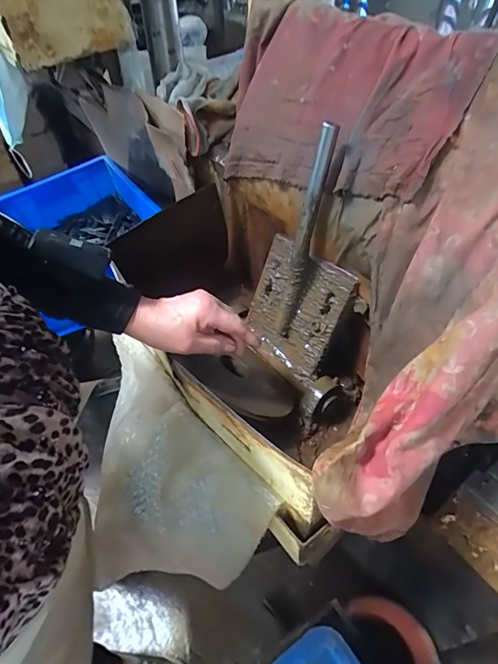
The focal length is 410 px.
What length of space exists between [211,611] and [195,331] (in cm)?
90.0

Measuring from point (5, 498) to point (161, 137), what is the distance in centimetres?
62.9

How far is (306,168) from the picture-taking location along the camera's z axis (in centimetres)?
49.9

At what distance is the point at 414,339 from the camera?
44.6 cm

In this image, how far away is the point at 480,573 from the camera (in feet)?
1.94

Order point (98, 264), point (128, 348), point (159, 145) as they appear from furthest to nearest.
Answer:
1. point (159, 145)
2. point (128, 348)
3. point (98, 264)

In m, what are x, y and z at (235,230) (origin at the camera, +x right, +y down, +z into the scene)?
(-0.024, -0.183, 0.741)

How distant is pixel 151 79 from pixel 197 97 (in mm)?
161

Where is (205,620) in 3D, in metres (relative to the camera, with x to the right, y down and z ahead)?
(-0.106, 0.705, 1.004)

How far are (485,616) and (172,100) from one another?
98.8 cm

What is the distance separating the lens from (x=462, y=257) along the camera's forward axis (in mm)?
401

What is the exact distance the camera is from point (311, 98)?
0.51 meters

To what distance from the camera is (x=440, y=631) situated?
79.6cm

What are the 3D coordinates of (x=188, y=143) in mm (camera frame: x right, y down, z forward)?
(-104, -322, 702)

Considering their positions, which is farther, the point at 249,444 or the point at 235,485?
the point at 235,485

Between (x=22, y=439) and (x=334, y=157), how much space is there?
1.439 ft

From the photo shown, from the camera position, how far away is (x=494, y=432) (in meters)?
0.43

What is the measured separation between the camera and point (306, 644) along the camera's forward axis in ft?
1.15

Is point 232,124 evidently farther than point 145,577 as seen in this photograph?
No

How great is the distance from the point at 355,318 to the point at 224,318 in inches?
8.38

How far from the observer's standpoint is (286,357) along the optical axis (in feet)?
2.02

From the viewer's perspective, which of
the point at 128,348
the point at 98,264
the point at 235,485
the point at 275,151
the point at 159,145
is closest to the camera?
the point at 98,264

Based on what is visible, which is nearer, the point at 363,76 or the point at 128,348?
the point at 363,76
